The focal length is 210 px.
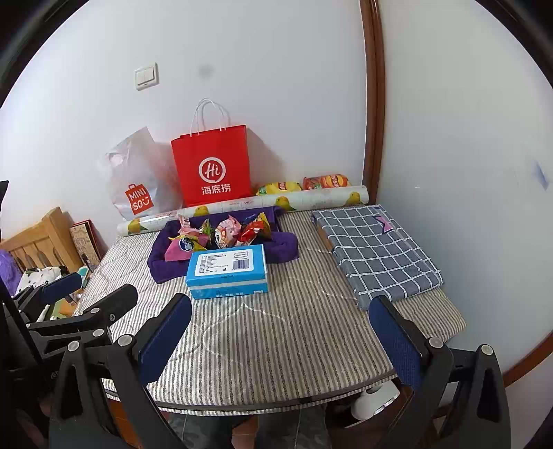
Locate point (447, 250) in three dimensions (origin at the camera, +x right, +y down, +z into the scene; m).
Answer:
(0.459, 0.042, 0.454)

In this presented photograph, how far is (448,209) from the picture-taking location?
432 millimetres

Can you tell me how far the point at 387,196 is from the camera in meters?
0.73

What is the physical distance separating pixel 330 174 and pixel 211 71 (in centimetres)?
58.9

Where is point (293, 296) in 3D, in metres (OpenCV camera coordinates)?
(0.025, 0.118, 0.397)

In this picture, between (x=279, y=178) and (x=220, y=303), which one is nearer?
(x=220, y=303)

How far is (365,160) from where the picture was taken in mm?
774

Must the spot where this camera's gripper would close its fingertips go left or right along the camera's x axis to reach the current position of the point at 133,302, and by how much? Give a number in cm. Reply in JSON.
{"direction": "left", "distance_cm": 10.9}

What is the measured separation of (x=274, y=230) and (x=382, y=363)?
413 millimetres

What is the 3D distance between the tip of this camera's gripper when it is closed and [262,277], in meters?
0.26

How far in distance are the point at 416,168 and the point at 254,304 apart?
1.959ft

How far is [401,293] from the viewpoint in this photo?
1.155ft

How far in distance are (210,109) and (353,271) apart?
645 millimetres

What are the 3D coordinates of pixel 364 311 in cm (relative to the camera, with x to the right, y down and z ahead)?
(15.5, 14.2, 35.5)

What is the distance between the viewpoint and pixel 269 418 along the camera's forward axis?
0.995 ft

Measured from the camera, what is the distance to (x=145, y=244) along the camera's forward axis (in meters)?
0.57

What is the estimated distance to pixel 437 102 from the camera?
1.199 ft

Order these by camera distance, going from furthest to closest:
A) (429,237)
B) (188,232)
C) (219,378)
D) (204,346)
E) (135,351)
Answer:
(429,237) → (188,232) → (204,346) → (219,378) → (135,351)

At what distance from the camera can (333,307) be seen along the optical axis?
1.215ft

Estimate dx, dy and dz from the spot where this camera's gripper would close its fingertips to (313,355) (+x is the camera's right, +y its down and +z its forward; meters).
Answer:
(0.051, 0.154, 0.168)

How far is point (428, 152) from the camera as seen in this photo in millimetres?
466

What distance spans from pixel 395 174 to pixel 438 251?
12.44 inches

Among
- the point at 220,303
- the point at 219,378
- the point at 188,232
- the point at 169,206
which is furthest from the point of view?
the point at 169,206

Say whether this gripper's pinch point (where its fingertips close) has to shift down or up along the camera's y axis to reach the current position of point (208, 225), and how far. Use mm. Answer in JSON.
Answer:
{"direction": "up", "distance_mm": 61}

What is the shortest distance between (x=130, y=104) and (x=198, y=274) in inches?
25.97
